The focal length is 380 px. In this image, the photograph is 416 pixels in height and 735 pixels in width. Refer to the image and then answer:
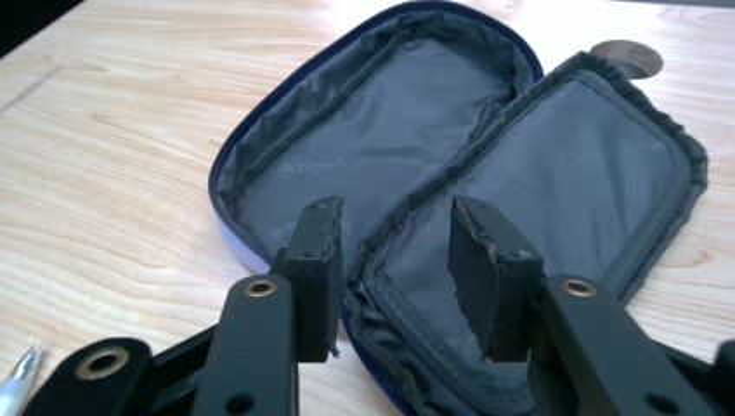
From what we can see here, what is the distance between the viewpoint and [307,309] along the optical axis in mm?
75

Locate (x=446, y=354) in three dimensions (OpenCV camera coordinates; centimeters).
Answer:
(3.3, 6.1, 15.6)

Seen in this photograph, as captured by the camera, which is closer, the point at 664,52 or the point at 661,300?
the point at 661,300

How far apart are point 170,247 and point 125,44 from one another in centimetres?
25.6

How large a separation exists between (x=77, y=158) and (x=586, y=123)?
1.140ft

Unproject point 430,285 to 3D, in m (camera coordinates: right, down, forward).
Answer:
(0.030, 0.036, 0.175)

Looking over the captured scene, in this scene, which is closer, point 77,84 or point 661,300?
point 661,300

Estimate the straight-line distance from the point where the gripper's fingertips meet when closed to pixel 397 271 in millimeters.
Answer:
72

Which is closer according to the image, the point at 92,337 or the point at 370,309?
the point at 370,309

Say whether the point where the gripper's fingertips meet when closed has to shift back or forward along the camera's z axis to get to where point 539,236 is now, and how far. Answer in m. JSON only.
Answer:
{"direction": "forward", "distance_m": 0.076}

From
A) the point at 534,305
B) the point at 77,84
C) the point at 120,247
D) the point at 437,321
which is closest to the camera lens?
the point at 534,305

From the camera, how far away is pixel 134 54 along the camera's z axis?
35.0 cm

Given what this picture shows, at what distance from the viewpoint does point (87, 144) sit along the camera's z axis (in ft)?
0.93

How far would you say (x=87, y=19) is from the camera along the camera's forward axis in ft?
1.30

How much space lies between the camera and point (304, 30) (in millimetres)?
343

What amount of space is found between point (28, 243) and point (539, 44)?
1.273 ft

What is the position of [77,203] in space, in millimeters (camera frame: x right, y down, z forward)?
(-195, -3, 252)

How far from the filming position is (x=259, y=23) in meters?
0.36

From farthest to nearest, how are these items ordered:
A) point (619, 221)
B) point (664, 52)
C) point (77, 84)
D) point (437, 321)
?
point (77, 84)
point (664, 52)
point (619, 221)
point (437, 321)

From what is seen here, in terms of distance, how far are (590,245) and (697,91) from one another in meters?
0.17

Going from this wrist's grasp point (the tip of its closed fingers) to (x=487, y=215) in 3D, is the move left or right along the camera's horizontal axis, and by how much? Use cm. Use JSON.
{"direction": "right", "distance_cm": 2.0}

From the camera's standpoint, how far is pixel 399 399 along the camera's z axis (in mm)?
153

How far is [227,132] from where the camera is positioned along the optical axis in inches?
10.90

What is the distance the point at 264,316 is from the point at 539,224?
0.17 m

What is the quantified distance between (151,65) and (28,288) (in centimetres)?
21.1

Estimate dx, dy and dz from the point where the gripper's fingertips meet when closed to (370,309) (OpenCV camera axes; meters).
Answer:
(-0.007, 0.039, 0.056)

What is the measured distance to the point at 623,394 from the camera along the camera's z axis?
0.155ft
